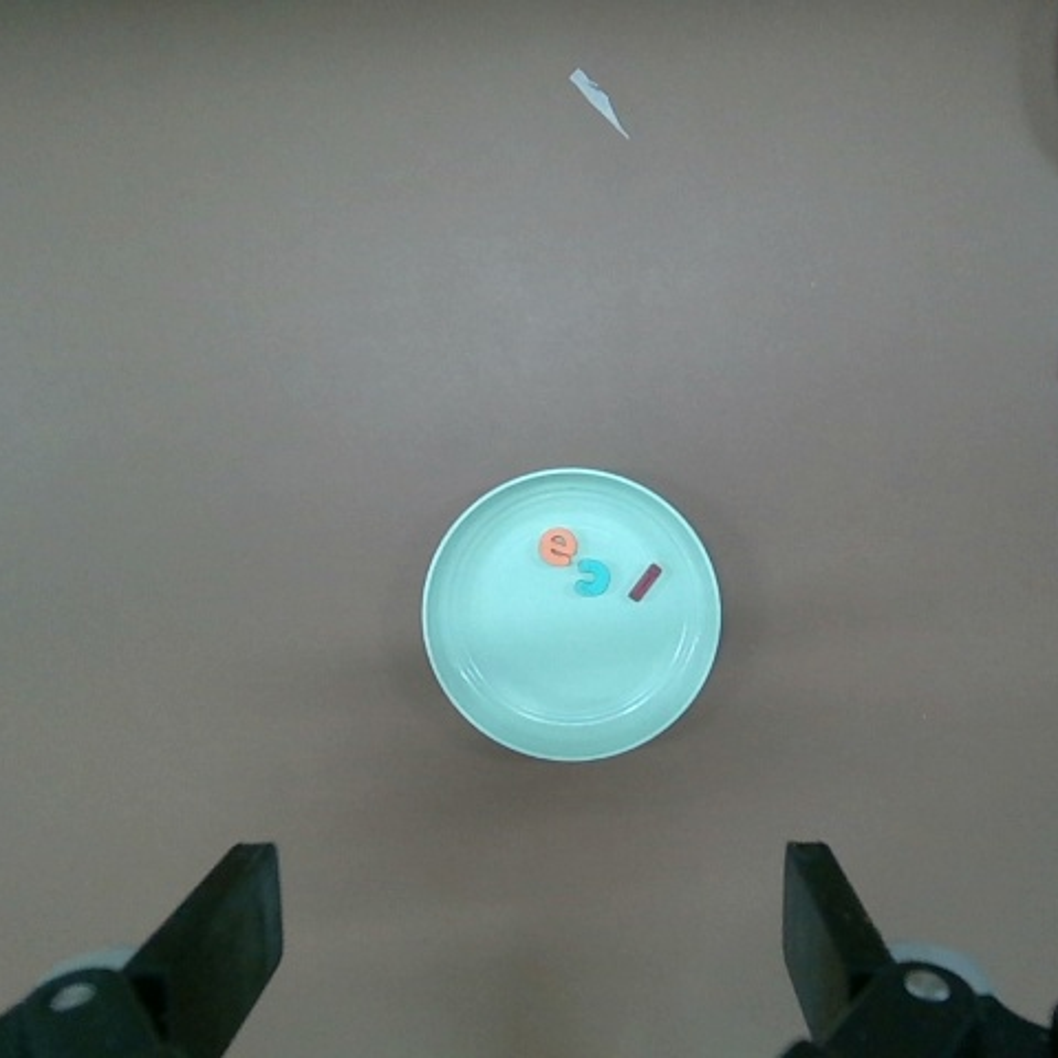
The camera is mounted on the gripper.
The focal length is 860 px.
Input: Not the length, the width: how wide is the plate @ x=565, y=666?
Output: 19.6 cm.
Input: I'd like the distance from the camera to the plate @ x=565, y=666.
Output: 58.7 cm.
